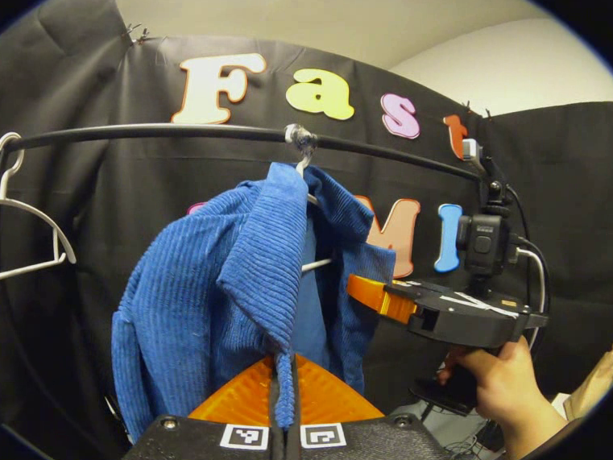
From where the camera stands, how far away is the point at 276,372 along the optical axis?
4.19 inches

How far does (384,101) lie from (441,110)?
0.358 metres

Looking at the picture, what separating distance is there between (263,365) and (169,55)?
0.936 m

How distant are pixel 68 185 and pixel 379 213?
840 millimetres

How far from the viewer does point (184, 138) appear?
1.933 feet

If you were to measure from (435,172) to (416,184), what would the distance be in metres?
0.119

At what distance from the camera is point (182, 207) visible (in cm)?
59.9

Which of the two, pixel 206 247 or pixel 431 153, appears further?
pixel 431 153

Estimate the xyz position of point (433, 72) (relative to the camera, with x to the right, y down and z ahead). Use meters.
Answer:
(0.966, -1.307, 1.382)

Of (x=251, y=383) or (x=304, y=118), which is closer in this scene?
(x=251, y=383)

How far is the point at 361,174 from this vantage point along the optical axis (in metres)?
0.744

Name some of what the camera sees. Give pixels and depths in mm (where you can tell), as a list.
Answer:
- rail [133,133]: 202 mm
- blue corduroy jacket [221,283]

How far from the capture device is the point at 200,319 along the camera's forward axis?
0.128 meters

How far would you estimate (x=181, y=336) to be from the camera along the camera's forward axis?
117 mm

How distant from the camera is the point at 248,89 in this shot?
63.3 centimetres

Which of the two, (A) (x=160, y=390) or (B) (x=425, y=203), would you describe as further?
(B) (x=425, y=203)

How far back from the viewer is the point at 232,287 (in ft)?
0.368

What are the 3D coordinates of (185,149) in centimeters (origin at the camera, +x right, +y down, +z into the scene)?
(-31.1, -24.4, 59.2)
